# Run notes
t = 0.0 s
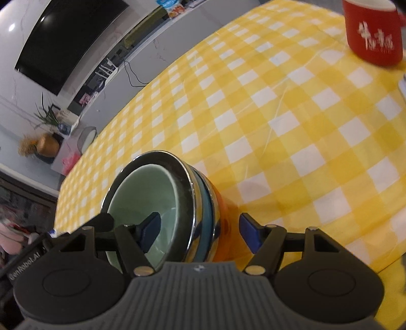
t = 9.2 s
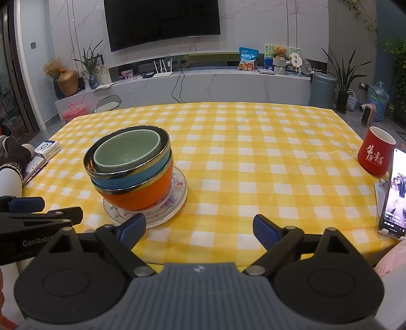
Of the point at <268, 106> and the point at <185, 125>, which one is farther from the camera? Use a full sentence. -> Between the point at <268, 106> and the point at <185, 125>, the one that lies farther from the camera is the point at <268, 106>.
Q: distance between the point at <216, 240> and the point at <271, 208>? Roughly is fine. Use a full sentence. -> Measured in 3D, the distance from the point at <216, 240> to the point at <271, 208> is 4 inches.
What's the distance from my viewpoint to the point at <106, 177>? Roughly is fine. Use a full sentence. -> The depth of the point at <106, 177> is 8 inches.
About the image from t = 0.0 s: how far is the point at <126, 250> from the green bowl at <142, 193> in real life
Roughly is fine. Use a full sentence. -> The real-world distance between the green bowl at <142, 193> and the point at <126, 250> is approximately 4 inches.
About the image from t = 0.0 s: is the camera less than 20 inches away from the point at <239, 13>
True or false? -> False.
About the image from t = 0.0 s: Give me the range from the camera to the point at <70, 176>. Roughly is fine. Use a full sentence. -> The point at <70, 176> is at a depth of 27 inches.
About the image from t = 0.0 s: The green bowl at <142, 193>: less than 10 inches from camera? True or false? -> True.
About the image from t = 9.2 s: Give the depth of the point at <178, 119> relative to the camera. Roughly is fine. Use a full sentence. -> The point at <178, 119> sits 23 inches from the camera.
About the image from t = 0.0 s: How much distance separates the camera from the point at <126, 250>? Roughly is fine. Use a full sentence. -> In camera coordinates, the point at <126, 250> has a depth of 3 inches.
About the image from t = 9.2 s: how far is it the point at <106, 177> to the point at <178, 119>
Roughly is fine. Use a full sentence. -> Taking depth into account, the point at <106, 177> and the point at <178, 119> are 16 inches apart.
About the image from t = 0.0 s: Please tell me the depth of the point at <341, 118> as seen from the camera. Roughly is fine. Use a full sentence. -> Seen from the camera, the point at <341, 118> lies at a depth of 6 inches.
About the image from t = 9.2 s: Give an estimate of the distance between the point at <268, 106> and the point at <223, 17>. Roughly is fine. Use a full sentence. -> distance from the point at <268, 106> to the point at <223, 17> is roughly 60 inches
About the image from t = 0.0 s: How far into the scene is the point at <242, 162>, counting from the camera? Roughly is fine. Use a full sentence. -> The point at <242, 162> is at a depth of 9 inches.
